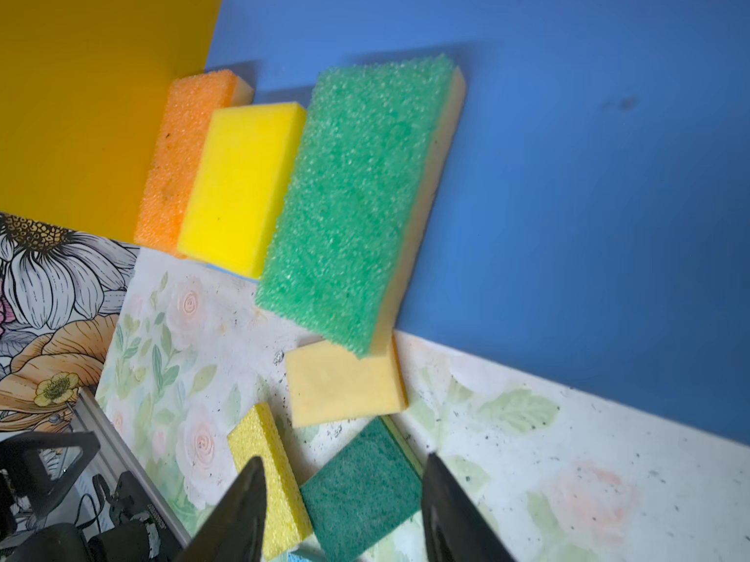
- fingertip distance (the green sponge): 0.095 m.
